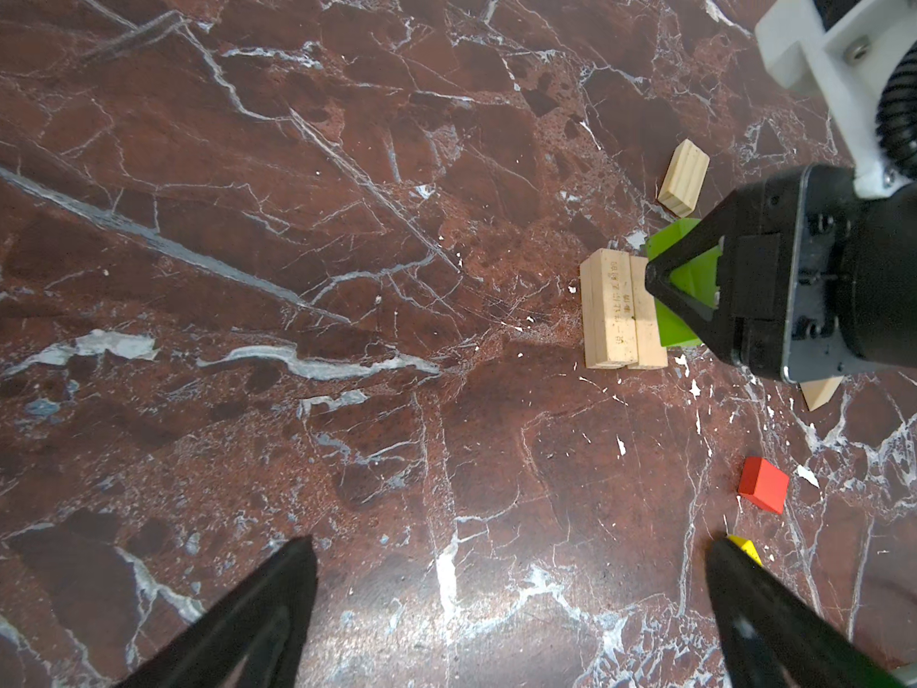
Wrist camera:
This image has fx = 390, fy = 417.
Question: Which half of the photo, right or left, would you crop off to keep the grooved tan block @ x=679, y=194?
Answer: left

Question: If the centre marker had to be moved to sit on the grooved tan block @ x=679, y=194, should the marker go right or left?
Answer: right

